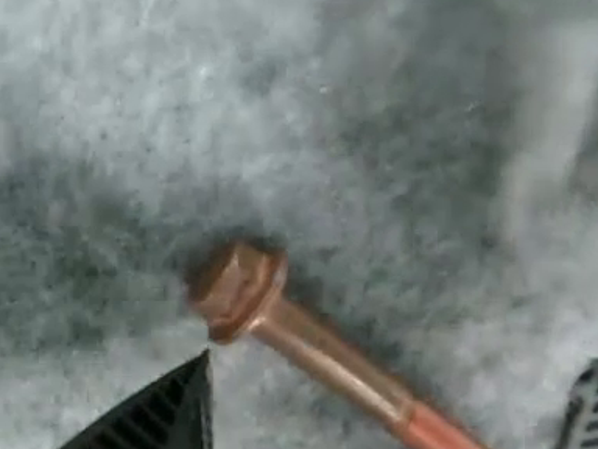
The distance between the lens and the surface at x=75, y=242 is 0.130 m.
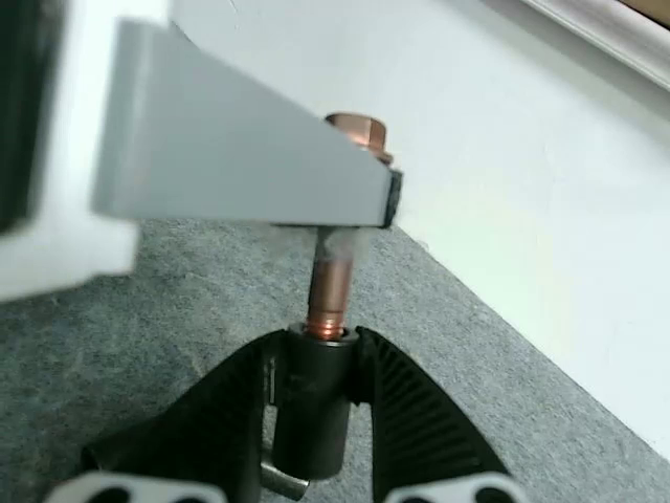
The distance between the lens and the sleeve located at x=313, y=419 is 0.125 m.
